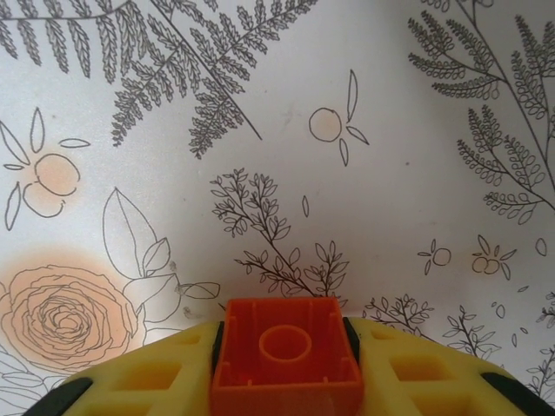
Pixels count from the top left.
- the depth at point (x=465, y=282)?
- 10.2 cm
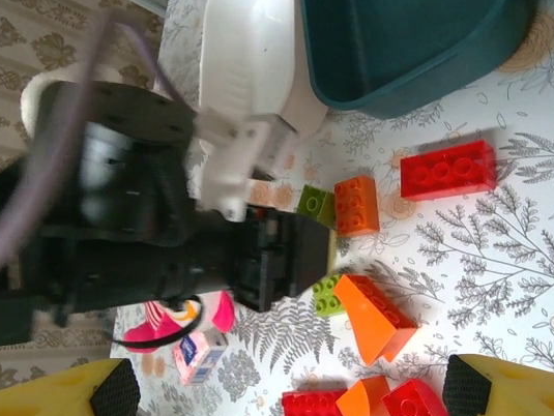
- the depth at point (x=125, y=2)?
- 79.4 cm
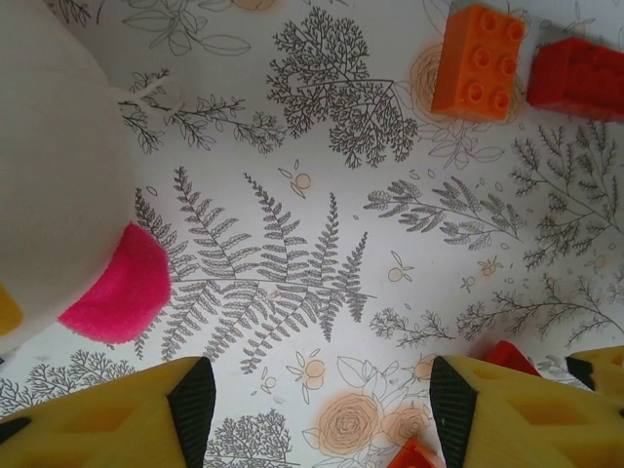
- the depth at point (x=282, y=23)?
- 16.8 cm
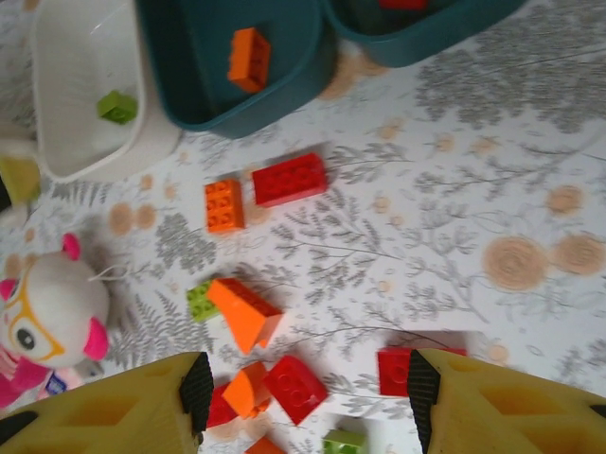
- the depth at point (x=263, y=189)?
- 33.1 cm
